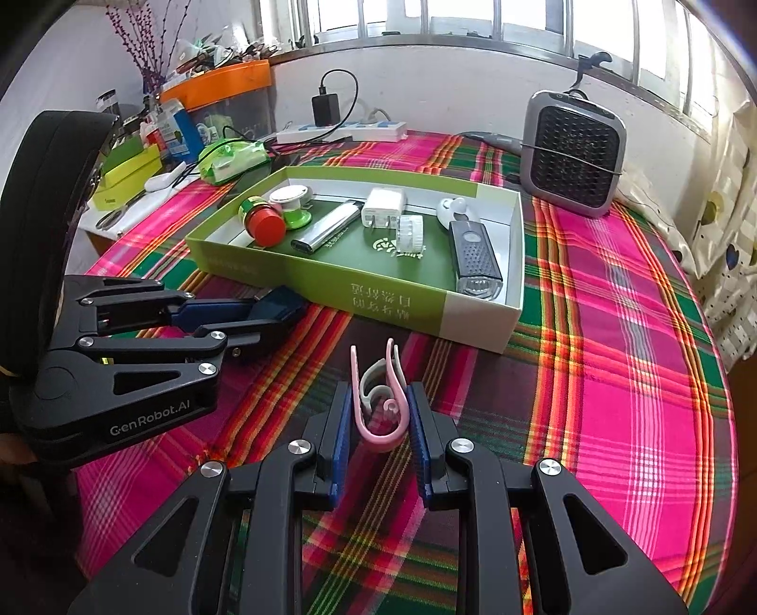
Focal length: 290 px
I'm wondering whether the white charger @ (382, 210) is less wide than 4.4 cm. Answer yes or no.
yes
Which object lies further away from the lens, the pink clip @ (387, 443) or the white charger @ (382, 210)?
white charger
